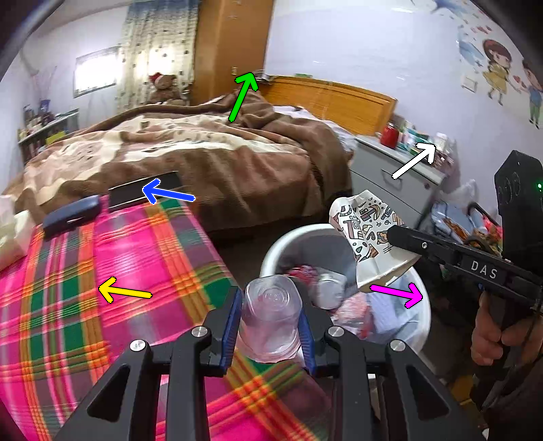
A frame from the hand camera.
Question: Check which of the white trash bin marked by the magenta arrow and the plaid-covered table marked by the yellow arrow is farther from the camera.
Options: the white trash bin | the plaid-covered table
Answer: the white trash bin

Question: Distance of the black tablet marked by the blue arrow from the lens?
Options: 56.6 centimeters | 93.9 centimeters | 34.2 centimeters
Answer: 34.2 centimeters

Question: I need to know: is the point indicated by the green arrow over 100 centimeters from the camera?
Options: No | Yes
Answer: Yes

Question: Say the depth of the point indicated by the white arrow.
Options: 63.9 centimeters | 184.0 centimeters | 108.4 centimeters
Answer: 63.9 centimeters

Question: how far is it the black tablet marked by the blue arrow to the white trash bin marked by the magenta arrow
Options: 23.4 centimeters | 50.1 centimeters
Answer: 50.1 centimeters

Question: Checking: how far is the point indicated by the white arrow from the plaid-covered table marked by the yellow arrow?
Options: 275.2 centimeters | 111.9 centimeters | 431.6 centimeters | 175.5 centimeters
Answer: 111.9 centimeters

